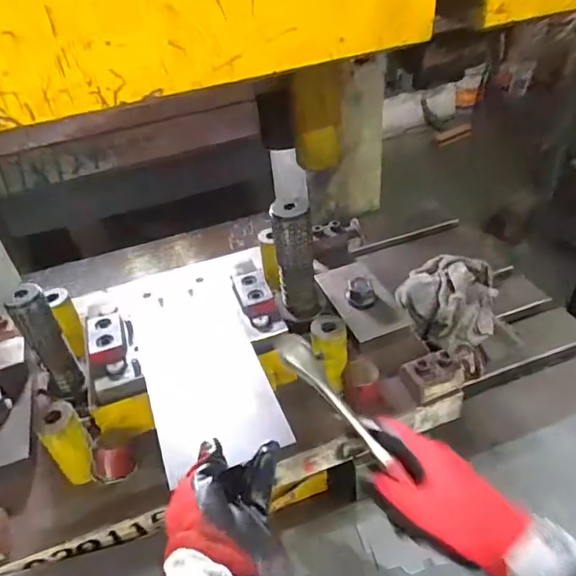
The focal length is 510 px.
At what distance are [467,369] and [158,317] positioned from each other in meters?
0.38

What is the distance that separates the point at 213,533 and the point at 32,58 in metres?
0.33

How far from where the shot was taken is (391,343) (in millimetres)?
680

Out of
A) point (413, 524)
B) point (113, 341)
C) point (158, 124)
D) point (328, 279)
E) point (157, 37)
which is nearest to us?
point (157, 37)

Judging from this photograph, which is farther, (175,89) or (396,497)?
(396,497)

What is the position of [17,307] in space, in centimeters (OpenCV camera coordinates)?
(-27.7, 2.0, 52.5)

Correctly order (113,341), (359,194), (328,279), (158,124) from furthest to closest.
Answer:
(359,194) > (328,279) > (113,341) > (158,124)

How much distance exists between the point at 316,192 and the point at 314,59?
93.9 centimetres

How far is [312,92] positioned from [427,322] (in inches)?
21.09

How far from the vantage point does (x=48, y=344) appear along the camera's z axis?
1.861 feet

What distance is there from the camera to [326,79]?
388 millimetres

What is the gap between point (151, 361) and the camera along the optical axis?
57.5 cm

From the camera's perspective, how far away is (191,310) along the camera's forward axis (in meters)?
0.64

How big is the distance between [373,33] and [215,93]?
9.72 inches

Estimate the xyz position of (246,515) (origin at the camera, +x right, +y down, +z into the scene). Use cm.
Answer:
(-3.5, 19.0, 42.9)

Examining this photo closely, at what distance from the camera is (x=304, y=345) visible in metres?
0.45

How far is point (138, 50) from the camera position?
0.17 metres

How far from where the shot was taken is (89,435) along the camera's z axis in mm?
550

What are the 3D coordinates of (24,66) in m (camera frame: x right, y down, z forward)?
(-0.081, -0.068, 0.157)

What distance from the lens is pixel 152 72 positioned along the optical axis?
0.17 m

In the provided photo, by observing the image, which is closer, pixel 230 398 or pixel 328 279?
pixel 230 398

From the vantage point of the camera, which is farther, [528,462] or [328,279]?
[328,279]

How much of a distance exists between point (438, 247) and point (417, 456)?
2.103 ft
